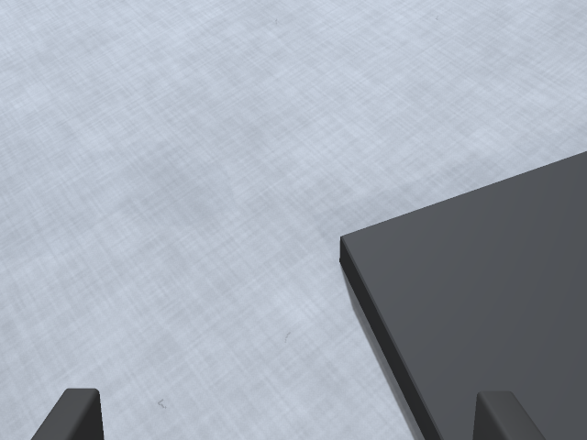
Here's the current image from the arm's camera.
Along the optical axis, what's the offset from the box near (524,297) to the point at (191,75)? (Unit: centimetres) 12.5
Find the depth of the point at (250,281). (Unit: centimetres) 27.4
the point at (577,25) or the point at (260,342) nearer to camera point at (260,342)
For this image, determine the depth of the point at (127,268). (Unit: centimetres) 28.2
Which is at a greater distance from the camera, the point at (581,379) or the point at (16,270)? point at (16,270)
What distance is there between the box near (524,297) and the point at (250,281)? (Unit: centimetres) 12.4
